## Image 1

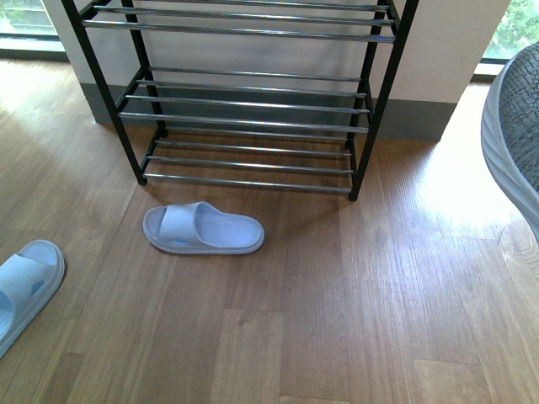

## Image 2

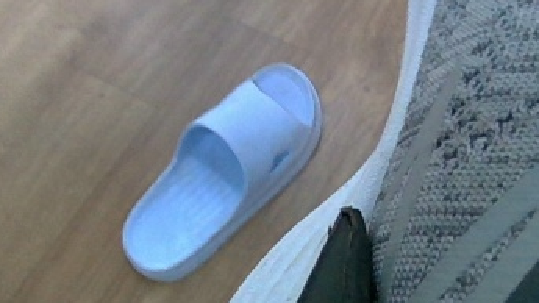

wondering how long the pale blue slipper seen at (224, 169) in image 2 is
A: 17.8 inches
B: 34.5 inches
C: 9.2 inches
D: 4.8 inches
C
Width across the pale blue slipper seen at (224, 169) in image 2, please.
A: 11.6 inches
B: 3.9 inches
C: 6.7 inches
B
